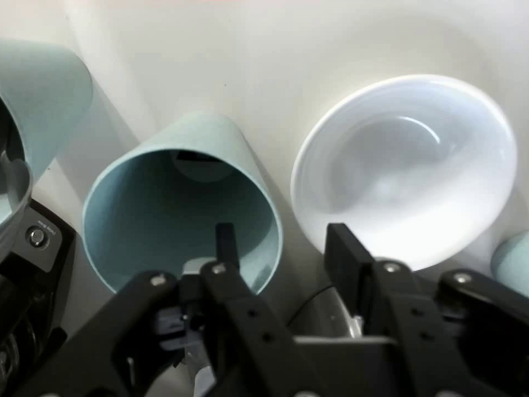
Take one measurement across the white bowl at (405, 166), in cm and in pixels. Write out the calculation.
Real span ≈ 13.0 cm
Edges: (301, 148), (511, 188)
Span in the image = √((511 - 301)² + (188 - 148)²) = 214 px
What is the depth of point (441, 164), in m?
0.273
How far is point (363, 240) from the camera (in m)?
0.294
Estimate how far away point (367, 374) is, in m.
0.086
